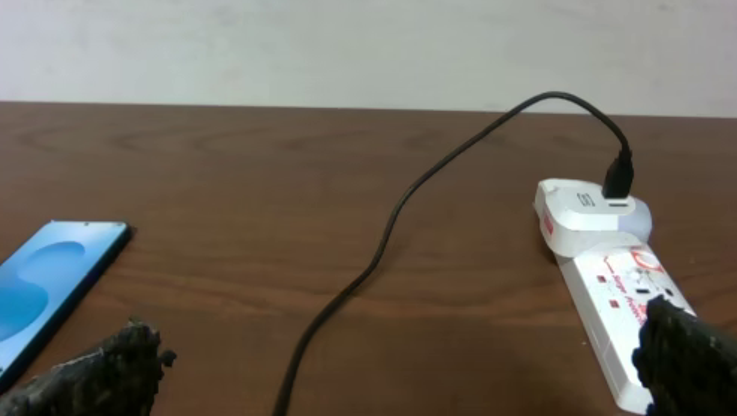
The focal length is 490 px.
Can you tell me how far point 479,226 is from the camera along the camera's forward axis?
0.405 metres

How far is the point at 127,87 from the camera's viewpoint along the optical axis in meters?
0.626

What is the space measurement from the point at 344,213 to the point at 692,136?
16.64 inches

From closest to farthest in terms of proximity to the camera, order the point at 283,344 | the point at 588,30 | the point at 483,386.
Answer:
the point at 483,386, the point at 283,344, the point at 588,30

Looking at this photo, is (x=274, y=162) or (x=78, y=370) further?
(x=274, y=162)

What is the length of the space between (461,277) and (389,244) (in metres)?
0.064

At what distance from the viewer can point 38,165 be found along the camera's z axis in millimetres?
495

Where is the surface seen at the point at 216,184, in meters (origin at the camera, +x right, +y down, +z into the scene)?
(-0.144, -0.022, 0.463)

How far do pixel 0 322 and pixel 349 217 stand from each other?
24.7 centimetres

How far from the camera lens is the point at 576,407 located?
26.7 centimetres

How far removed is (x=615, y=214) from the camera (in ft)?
1.056

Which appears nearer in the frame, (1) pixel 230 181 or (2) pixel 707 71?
(1) pixel 230 181

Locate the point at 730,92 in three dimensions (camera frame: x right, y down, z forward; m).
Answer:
(0.436, -0.139, 0.561)

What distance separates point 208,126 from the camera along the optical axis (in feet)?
1.877

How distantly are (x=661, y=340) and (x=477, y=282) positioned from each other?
27.0 cm

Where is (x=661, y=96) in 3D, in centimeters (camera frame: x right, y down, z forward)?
(35.7, -13.5, 57.1)

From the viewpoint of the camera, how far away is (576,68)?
56.1 centimetres

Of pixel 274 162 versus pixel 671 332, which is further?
pixel 274 162

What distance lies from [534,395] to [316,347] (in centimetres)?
13.0

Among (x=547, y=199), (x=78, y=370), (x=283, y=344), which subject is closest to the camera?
(x=78, y=370)

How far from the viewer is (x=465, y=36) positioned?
21.70 inches

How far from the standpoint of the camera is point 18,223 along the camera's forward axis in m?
0.412

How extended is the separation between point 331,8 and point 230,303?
36.5 centimetres
